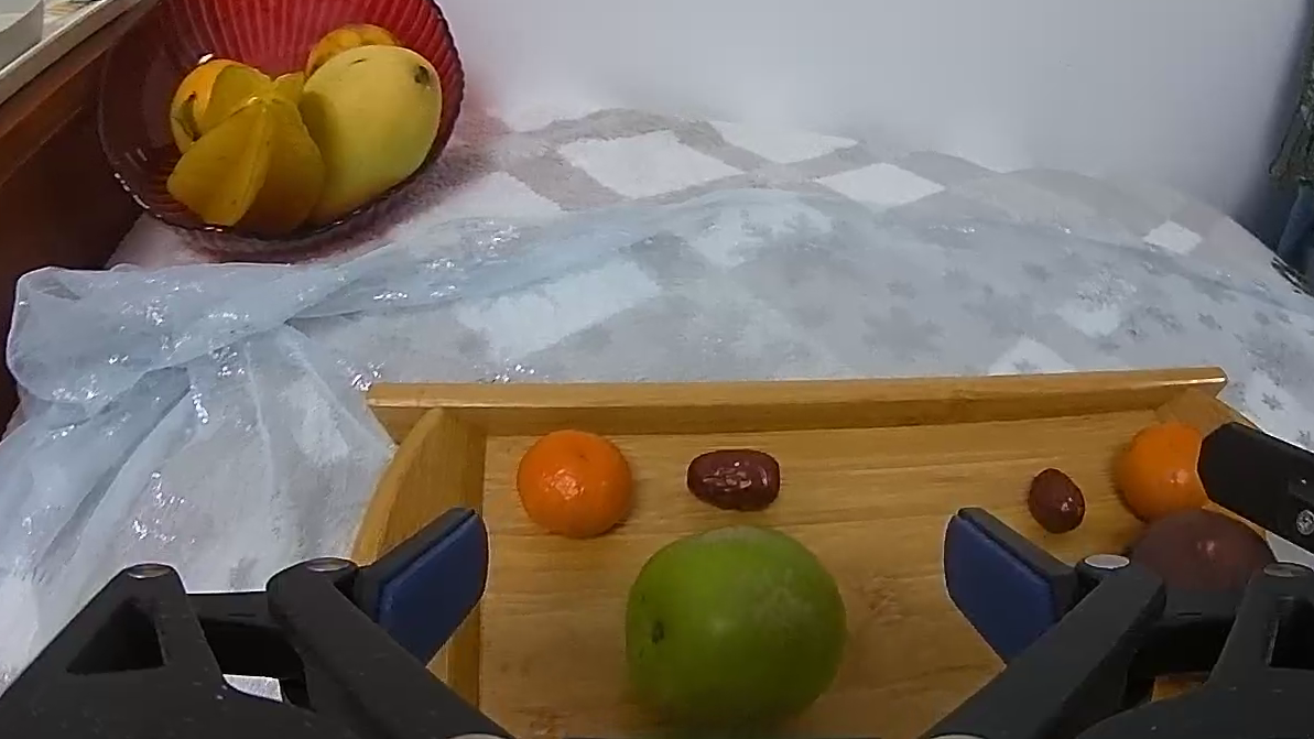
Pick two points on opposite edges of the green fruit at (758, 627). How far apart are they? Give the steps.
Physical size ≈ 5.9 cm
Endpoints: (625, 639), (846, 620)
Size in pixels = √((846 − 625)² + (639 − 620)²) = 222 px
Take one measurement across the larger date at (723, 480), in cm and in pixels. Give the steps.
Physical size ≈ 3.2 cm
Endpoints: (686, 480), (781, 480)
Size in pixels = 781 − 686 = 95 px
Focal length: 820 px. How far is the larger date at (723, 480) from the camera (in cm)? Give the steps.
Depth = focal length × physical size / size in pixels = 820 × 3.2 / 95 = 27.6 cm
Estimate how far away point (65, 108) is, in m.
0.333
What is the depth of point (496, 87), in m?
0.580
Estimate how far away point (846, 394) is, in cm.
31.6
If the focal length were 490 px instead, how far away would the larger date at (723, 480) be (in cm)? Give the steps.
Depth = focal length × physical size / size in pixels = 490 × 3.2 / 95 = 16.5 cm
